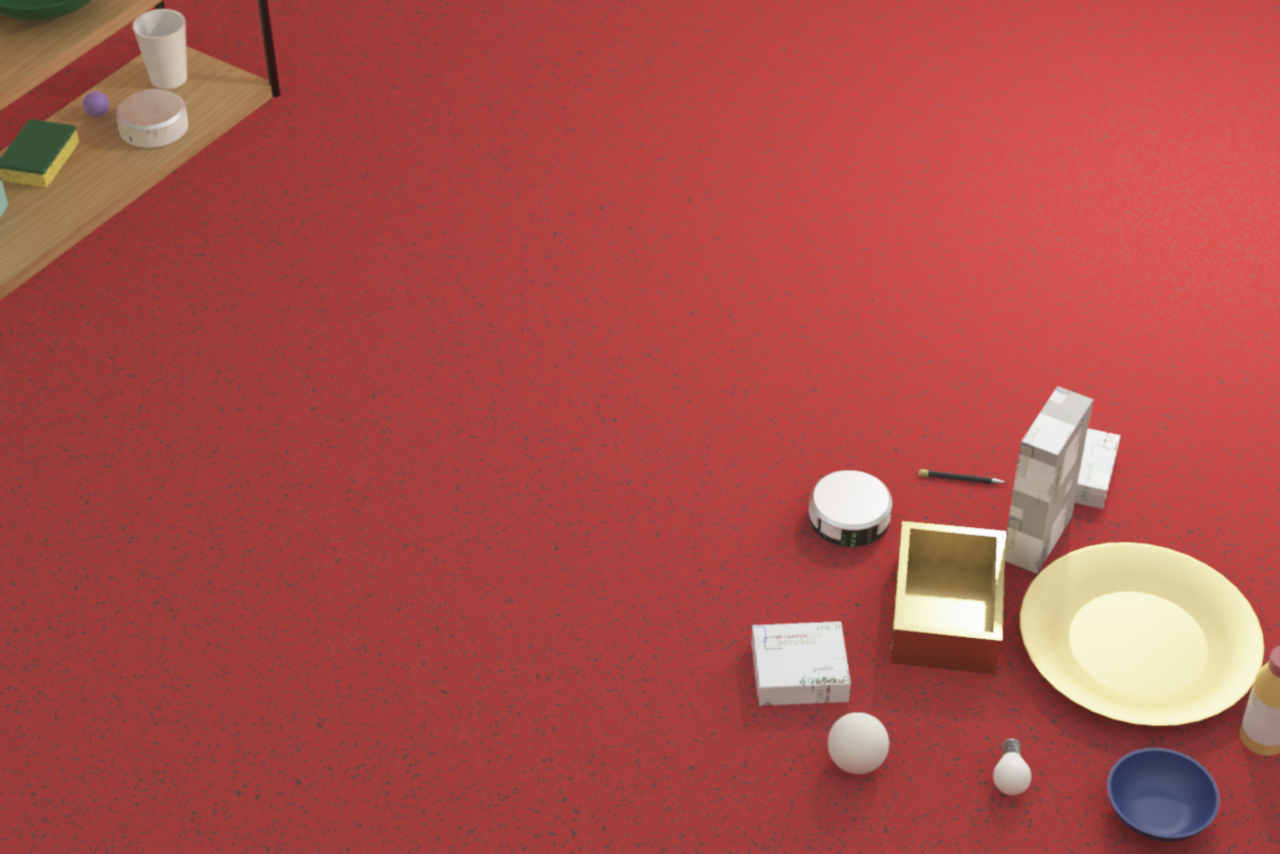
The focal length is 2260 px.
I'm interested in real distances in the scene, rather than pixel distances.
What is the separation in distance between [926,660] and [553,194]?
2.769 feet

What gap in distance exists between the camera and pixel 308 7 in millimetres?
3051

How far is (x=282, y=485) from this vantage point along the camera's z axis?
2.397 m

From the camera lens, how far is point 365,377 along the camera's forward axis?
2518 mm

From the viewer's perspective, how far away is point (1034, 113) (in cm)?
287.2

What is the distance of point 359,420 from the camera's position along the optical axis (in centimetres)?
246.8

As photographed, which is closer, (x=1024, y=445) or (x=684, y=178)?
(x=1024, y=445)

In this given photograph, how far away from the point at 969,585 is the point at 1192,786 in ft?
1.034

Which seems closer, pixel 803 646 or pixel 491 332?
pixel 803 646

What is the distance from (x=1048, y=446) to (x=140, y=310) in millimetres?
1067

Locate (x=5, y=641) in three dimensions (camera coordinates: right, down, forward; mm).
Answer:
(-630, 213, 2241)

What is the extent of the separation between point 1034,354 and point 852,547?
0.376m

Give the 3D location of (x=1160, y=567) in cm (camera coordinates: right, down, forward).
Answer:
(52.8, 14.2, 228.7)

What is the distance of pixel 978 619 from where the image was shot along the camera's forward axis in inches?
88.73

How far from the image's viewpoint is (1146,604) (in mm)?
2266

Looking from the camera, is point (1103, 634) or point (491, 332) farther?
point (491, 332)

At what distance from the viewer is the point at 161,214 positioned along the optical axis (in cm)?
272.9

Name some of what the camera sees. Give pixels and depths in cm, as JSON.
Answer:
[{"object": "pen", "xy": [959, 477], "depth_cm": 239.4}, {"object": "can", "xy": [850, 509], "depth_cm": 232.0}]
